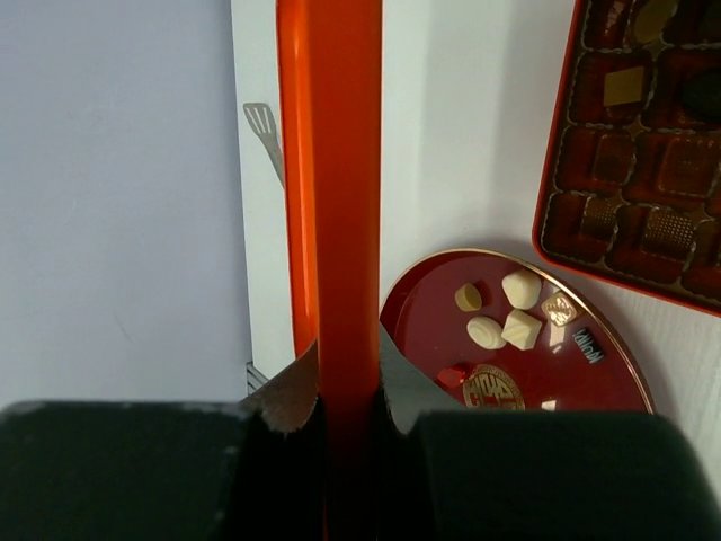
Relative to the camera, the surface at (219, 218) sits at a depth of 32 inches.
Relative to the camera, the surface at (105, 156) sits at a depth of 27 inches.
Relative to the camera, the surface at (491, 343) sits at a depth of 16 inches.
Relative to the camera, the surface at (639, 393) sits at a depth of 12 inches.
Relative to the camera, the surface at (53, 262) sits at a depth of 26 inches.
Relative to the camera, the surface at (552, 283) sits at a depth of 14 inches.
